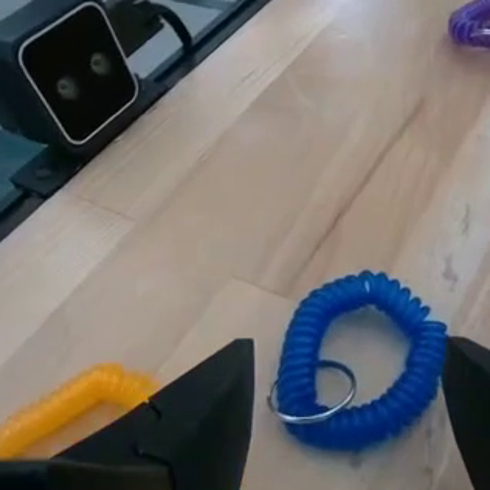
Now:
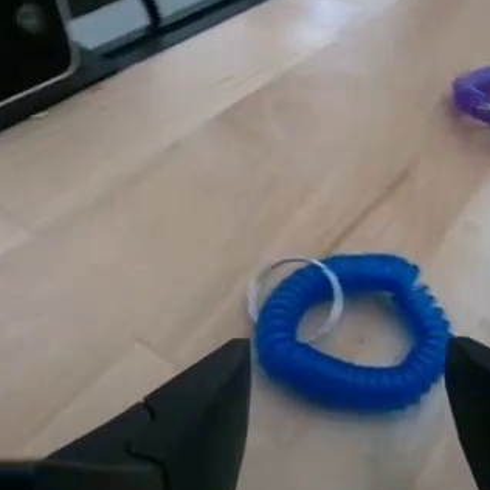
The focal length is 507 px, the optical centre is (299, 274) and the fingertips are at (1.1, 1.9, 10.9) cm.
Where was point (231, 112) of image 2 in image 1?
[262, 98]
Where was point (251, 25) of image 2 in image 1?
[263, 24]
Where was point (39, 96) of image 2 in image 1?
[116, 123]
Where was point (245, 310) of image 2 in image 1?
[307, 238]
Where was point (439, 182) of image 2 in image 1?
[450, 106]
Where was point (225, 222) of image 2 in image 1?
[277, 180]
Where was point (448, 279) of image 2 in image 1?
[470, 183]
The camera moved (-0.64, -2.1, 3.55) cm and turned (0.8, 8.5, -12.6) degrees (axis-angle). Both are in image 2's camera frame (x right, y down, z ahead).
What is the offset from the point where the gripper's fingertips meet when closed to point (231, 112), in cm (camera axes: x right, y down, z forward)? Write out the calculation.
Same point in image 1: (262, 98)
Lens distortion: small
Corrected for the turn = (262, 98) rotated by (-0.8, -8.5, 12.6) degrees = (225, 91)
Parallax in y = 91 - 112 = -21 px
Pixels from centre = 91 - 274 = -183 px
Depth = (focal length · move down - pixels from centre · move ahead) / parallax = (507 · (-2.1) - (-183) · 3.55) / (-21) = (-1064.7 - (-649.65)) / (-21) = -415.05 / (-21) = 19.8 cm
Right of the camera = (x - centre x) · depth / focal length = (231 - 299) · 19.8 / 507 = -2.7 cm
Down from the camera = (y - centre y) · depth / focal length = (112 - 274) · 19.8 / 507 = -6.3 cm
From the fingertips = (right, down, depth) - fingertips = (-2.7, -6.3, 19.8) - (1.1, 1.9, 10.9) = (-3.8, -8.2, 8.9) cm
If I closed now, would that point be between the fingertips? no
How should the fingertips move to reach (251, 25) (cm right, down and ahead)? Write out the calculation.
Same point in image 1: (263, 24)
Lens distortion: small
Corrected for the turn = (263, 24) rotated by (-0.8, -8.5, 12.6) degrees = (243, 19)
Parallax in x = 243 - 251 = -8 px, too small to triangulate
Depth by eye ≈ 23.2 cm
Right of the camera = (x - centre x) · depth / focal length = (251 - 299) · 23.2 / 507 = -2.2 cm
Down from the camera = (y - centre y) · depth / focal length = (25 - 274) · 23.2 / 507 = -11.4 cm
From the fingertips = (right, down, depth) - fingertips = (-2.2, -11.4, 23.2) - (1.1, 1.9, 10.9) = (-3.3, -13.3, 12.3) cm
If I closed now, would that point be between the fingertips? no
